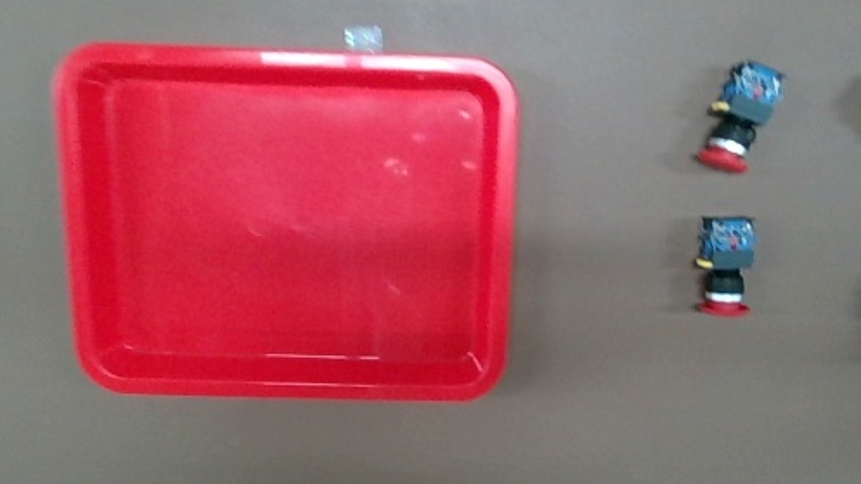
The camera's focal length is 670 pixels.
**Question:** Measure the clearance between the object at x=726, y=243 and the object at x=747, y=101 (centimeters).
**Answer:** 4

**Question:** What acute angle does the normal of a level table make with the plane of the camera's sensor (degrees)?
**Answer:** 80

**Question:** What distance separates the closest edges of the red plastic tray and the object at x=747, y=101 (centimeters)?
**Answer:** 14

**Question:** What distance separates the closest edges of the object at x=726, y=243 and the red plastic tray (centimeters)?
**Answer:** 15

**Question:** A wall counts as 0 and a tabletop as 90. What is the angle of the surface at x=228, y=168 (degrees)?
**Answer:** 89

